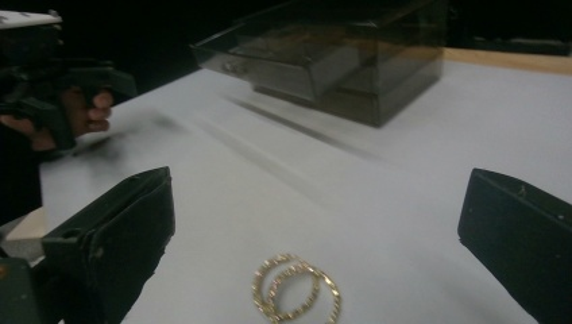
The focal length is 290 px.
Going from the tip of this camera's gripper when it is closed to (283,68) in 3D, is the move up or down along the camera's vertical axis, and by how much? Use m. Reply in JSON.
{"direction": "up", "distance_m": 0.085}

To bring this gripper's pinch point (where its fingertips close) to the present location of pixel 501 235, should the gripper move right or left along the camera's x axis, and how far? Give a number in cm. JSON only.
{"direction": "right", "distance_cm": 4.6}

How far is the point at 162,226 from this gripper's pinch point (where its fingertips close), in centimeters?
5.4

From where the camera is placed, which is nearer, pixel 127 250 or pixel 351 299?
pixel 127 250

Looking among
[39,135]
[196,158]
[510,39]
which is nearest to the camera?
[196,158]

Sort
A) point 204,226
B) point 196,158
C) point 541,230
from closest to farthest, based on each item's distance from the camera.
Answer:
point 541,230 → point 204,226 → point 196,158

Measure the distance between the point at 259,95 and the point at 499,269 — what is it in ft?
1.322

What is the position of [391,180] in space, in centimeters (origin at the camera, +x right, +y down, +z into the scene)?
(8.9, 1.6, 24.5)

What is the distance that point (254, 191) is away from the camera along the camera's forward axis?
27.3cm

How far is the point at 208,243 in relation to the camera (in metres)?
0.234

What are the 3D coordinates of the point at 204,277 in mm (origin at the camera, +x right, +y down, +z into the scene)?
(-58, 83, 209)

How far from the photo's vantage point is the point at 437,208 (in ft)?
0.698

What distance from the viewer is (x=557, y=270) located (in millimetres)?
62

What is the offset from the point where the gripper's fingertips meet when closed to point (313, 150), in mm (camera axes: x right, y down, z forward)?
(20, -18, 190)

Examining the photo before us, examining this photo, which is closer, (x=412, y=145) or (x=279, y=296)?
(x=279, y=296)

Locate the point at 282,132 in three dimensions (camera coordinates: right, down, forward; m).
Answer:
(-0.003, -0.033, 0.343)

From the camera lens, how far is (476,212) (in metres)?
0.079

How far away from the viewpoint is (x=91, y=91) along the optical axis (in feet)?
1.220

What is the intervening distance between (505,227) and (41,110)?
35.5cm

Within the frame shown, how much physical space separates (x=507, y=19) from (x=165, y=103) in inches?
81.03

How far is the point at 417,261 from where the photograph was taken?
0.184m

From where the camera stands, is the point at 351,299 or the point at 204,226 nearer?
the point at 351,299

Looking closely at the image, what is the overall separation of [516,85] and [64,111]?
0.539 meters

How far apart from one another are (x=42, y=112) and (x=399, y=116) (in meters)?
0.355

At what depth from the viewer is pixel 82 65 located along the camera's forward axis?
0.359 meters

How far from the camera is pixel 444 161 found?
0.249 meters
